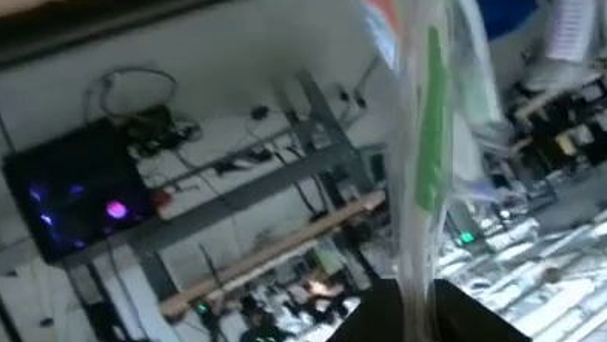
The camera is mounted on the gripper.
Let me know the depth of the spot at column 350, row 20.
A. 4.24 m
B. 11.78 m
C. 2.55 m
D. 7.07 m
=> C.
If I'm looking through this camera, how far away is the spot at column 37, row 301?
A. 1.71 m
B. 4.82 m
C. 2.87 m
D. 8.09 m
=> C.
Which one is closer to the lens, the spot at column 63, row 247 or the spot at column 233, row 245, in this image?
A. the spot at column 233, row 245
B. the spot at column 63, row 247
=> B.
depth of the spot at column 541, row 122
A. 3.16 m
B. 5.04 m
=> B.
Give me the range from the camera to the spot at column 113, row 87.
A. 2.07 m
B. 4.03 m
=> A.
